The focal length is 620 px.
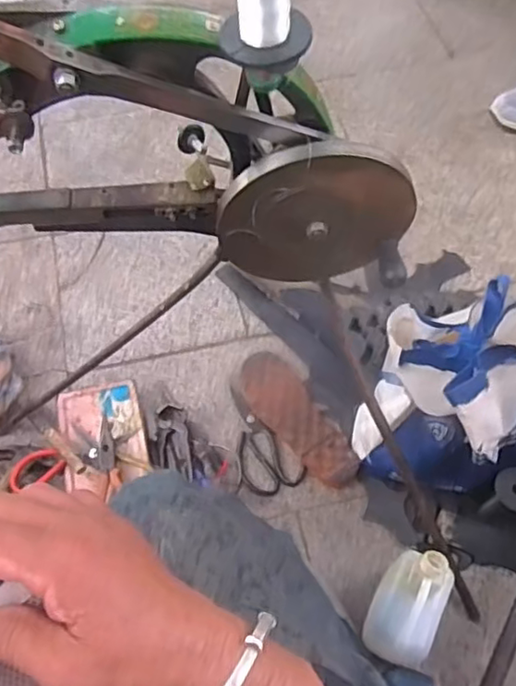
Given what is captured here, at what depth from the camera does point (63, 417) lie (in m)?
0.912

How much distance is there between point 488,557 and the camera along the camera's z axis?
2.694 ft

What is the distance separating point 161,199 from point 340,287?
53.7 cm

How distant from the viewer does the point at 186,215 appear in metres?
0.555

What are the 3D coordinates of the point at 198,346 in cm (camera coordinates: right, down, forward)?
(-9.7, 0.7, 101.1)

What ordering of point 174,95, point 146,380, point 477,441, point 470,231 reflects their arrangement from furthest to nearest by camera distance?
1. point 470,231
2. point 146,380
3. point 477,441
4. point 174,95

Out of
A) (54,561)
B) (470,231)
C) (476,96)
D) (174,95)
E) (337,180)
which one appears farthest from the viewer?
(476,96)

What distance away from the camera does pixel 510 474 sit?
0.789m

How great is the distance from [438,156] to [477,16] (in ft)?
1.560

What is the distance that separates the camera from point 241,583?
17.36 inches

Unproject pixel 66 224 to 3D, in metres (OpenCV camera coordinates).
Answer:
(-0.167, -0.102, 0.546)

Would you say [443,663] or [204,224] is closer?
[204,224]

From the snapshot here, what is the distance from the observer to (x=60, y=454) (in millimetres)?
853

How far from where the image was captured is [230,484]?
33.61 inches

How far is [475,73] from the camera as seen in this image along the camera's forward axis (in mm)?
1345

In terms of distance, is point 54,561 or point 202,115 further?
point 202,115

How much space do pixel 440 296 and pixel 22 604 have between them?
2.930 feet

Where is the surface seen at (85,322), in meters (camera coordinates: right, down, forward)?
(-0.292, -0.033, 1.050)

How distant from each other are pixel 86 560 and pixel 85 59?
1.021 feet

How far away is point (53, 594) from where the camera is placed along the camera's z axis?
0.797 ft

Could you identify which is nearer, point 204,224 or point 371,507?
point 204,224

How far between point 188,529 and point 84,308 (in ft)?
2.244

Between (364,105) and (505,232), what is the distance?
16.02 inches
